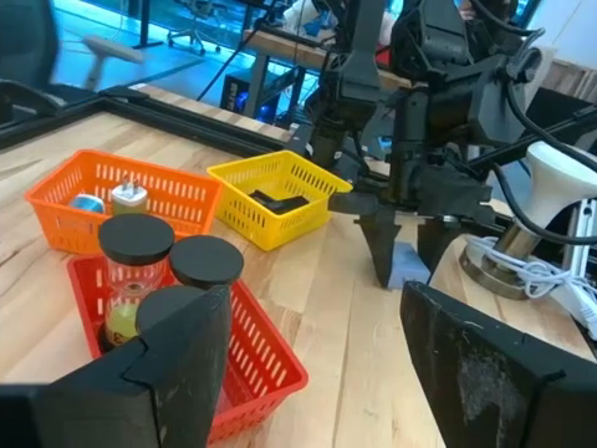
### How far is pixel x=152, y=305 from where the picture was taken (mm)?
about 203 mm

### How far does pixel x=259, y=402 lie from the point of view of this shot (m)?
about 0.231 m

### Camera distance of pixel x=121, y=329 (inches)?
about 10.6 in

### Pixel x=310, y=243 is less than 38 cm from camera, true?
no

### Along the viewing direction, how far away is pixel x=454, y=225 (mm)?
about 447 mm

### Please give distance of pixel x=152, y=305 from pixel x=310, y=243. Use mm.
about 293 mm

